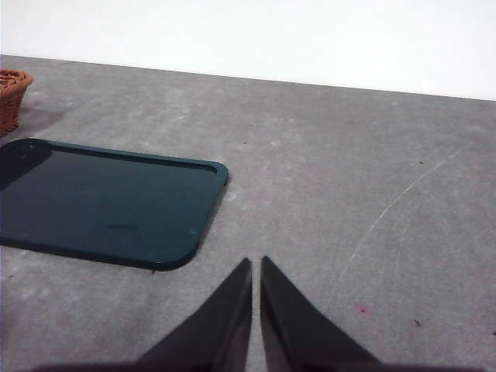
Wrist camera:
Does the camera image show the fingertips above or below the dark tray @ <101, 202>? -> The fingertips appear below the dark tray @ <101, 202> in the camera image.
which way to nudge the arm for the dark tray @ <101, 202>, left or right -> The answer is left.
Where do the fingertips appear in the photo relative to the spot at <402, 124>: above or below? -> The fingertips appear below the spot at <402, 124> in the photo.
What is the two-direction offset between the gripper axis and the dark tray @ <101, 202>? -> Shift 14.6 cm left and 6.5 cm down.
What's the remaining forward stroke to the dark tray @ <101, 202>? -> Approx. 20.4 cm.
